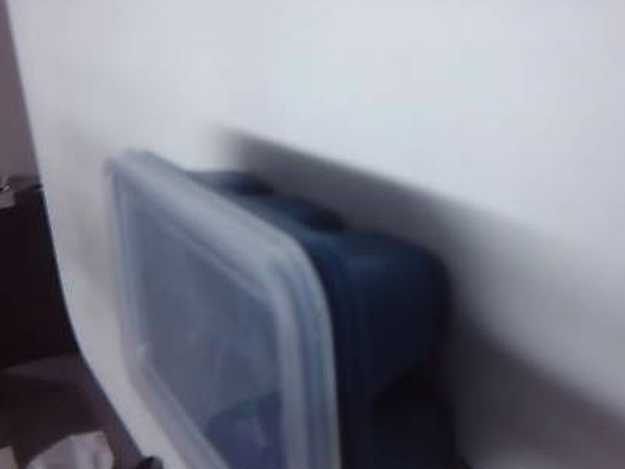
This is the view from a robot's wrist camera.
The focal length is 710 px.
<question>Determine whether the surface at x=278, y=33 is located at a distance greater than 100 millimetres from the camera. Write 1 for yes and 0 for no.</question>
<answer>1</answer>
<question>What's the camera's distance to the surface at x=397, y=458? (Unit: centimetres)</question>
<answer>13.1 centimetres</answer>
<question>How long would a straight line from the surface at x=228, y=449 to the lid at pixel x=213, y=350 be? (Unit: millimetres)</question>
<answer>21 millimetres</answer>
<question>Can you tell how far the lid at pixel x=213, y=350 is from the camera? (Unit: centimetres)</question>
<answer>15.4 centimetres</answer>
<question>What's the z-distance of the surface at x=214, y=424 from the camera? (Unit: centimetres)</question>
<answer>16.2 centimetres</answer>
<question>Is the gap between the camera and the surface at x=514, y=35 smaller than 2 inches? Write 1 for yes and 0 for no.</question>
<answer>0</answer>
